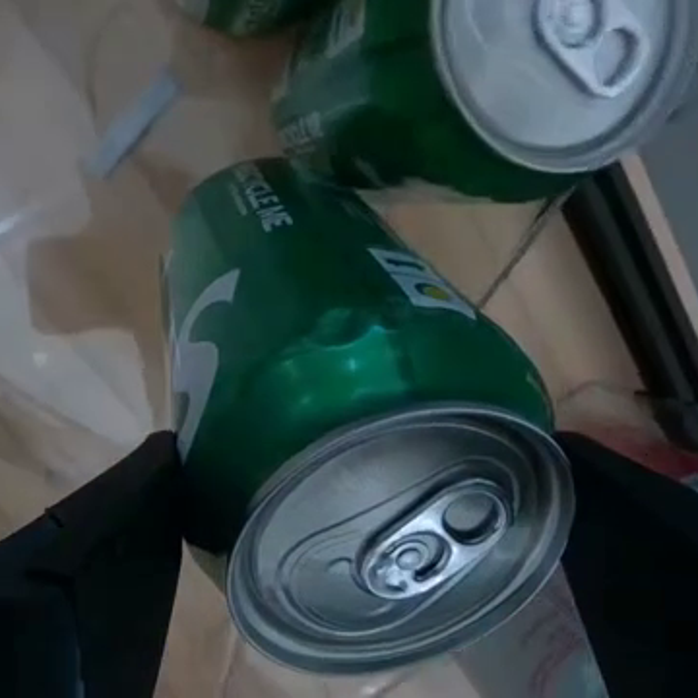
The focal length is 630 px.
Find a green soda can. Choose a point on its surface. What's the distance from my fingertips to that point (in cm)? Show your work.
Where the fingertips would meet: pixel (357, 459), depth ≈ 10.9 cm
Green soda can: pixel (377, 472), depth ≈ 8.7 cm
Ahead = object depth - fingertip depth = 8.7 - 10.9 = -2.2 cm
Right of the fingertips ≈ 0.1 cm
Down from the fingertips ≈ -0.2 cm
Total distance = sqrt(ahead^2 + right^2 + down^2) = sqrt((-2.2)^2 + 0.1^2 + (-0.2)^2) = 2.2 cm
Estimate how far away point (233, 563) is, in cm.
8.6
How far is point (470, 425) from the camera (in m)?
0.087
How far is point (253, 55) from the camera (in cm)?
22.2
